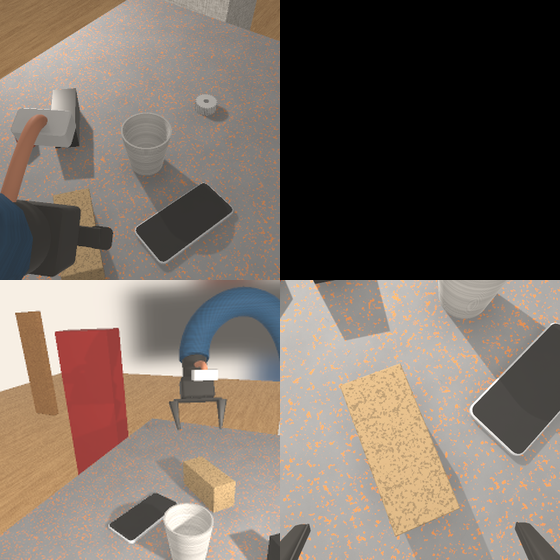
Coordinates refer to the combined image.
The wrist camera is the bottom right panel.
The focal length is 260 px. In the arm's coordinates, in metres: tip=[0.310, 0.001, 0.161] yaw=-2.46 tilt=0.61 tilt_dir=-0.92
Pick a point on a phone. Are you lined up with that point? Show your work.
Phone: pixel (534, 389)
Where the gripper would land if lowered vertically: (410, 500)
Offset right in the picture: about 0.141 m
Offset up in the picture: about 0.114 m
Picture right, in the arm's axes = (cos(yaw), sin(yaw)) = (cos(-2.46), sin(-2.46)) = (-0.777, -0.630)
Picture up, in the arm's axes = (-sin(yaw), cos(yaw)) = (0.630, -0.777)
Move = offset right * picture right + offset up * picture up = 0.141 * (-0.777, -0.630) + 0.114 * (0.630, -0.777) = (-0.038, -0.177) m
New position = tip + move = (0.310, 0.001) + (-0.038, -0.177) = (0.272, -0.176) m
Distance to move = sqrt((-0.038)^2 + (-0.177)^2) = 0.181 m
Lined up (within 0.02 m)? 0.181 >= 0.02, so no
